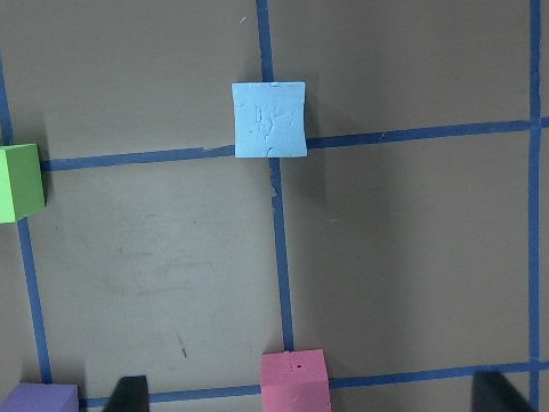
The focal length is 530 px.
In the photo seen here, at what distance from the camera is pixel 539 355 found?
1.798ft

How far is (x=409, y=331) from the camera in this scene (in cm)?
54.0

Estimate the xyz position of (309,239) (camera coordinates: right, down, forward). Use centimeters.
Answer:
(3.4, 3.2, 51.7)

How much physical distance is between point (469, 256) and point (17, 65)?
0.458 m

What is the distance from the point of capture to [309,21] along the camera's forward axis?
1.534 feet

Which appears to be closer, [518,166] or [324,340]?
[518,166]

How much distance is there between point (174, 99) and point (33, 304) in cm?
24.7

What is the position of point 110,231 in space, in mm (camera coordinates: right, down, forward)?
(-158, 24, 513)

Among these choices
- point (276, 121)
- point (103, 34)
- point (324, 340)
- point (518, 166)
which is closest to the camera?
point (276, 121)

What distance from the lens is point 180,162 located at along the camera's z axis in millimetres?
497

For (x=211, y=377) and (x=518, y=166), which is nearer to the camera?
(x=518, y=166)

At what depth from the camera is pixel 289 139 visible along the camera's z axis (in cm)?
43.0

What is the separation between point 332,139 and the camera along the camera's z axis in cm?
49.4

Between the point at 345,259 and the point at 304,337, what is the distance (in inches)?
3.56

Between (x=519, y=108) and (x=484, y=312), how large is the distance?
0.661 ft

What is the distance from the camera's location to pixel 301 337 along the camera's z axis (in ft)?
1.771

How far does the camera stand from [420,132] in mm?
493

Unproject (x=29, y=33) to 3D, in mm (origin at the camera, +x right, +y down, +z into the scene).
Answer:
(-218, -153, 468)

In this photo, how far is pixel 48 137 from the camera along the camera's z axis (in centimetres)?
49.1

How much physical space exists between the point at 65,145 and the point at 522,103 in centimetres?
42.1

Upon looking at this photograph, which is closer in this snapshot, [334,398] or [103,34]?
[103,34]

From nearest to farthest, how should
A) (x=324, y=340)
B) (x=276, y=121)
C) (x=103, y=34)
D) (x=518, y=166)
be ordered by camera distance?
(x=276, y=121)
(x=103, y=34)
(x=518, y=166)
(x=324, y=340)

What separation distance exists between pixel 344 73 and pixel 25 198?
0.302m
